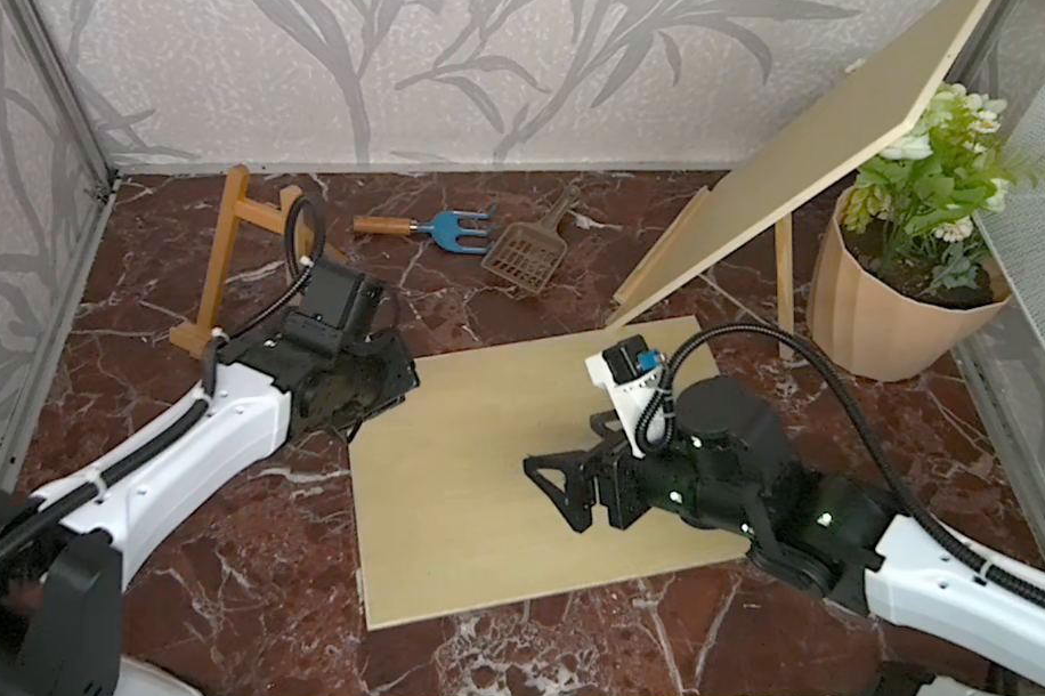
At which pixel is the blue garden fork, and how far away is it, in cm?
(447, 227), 116.0 cm
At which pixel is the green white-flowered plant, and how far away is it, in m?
(932, 194), 0.840 m
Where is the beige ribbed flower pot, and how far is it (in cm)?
(886, 301), 86.9 cm
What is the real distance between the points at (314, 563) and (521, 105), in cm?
66.1
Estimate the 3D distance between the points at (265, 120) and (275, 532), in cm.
58.5
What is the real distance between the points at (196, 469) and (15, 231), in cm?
68.7
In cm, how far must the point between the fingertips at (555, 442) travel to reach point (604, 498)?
9.6
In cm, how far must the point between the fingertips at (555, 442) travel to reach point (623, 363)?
13.7
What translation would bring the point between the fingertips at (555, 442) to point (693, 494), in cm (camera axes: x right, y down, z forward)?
9.5, 1.3, -11.9
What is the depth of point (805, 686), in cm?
80.2
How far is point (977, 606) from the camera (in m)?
0.501
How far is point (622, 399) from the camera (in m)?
0.693
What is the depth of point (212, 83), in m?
1.154
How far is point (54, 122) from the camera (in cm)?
114.6
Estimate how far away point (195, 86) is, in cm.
115.6
